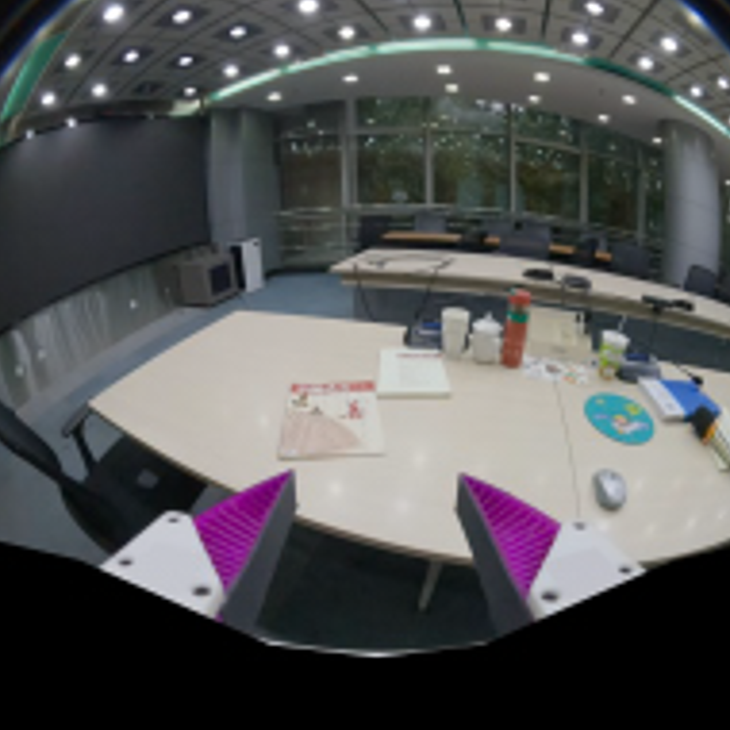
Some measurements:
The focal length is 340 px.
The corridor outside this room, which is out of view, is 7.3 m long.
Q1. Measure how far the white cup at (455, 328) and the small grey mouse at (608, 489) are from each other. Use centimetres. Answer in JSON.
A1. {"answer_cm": 61.9}

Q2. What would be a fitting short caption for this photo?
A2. Gripper facing a meeting-room table

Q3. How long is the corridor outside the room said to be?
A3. 7.3 m

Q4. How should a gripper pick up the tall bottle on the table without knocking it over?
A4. Grip it gently around the middle of its body and lift it straight up, keeping it upright.

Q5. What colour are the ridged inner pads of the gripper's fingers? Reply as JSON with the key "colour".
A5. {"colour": "magenta"}

